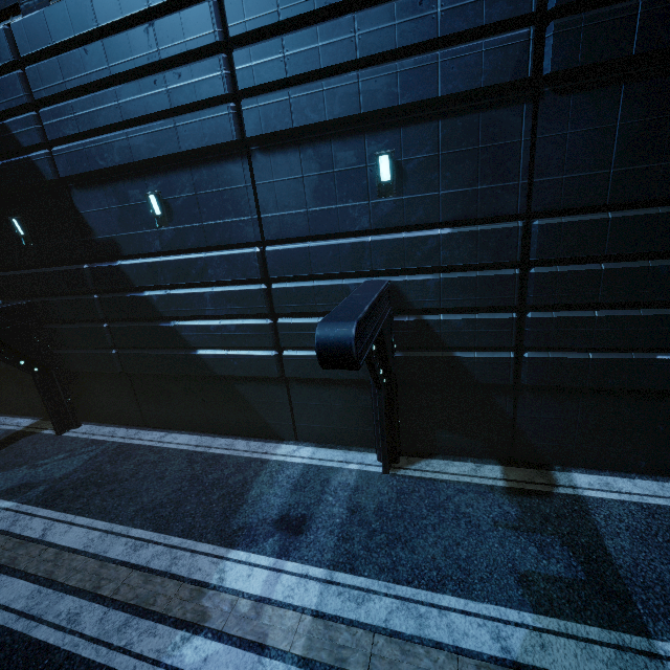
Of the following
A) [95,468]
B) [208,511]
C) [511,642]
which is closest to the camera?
[511,642]

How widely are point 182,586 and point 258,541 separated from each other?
154 centimetres

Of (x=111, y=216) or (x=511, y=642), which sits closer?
(x=511, y=642)

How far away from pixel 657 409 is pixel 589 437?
4.62ft

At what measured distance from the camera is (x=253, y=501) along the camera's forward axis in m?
8.29

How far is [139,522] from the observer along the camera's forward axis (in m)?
8.05

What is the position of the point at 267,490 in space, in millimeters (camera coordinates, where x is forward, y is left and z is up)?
(8609, 1735, -3995)

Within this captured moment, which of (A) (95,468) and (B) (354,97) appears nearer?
(B) (354,97)

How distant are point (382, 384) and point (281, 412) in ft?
12.5

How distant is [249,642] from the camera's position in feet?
17.9

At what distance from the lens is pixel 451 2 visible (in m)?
5.86

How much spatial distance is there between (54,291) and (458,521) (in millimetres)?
13534

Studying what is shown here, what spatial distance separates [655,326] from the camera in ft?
21.6

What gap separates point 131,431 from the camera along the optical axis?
39.7 feet

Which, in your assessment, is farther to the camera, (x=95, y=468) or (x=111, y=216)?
(x=95, y=468)

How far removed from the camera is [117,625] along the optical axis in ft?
19.4

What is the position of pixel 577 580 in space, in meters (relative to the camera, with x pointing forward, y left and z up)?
(5.80, -4.19, -4.25)

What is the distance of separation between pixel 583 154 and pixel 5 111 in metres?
14.3

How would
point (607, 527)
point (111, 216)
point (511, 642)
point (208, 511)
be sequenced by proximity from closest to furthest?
point (511, 642) → point (607, 527) → point (208, 511) → point (111, 216)

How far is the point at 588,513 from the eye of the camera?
700 centimetres

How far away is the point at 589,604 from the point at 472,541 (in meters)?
1.88

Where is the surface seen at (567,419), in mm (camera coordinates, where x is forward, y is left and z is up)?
(7848, -5457, -1974)

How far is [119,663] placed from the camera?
536 centimetres
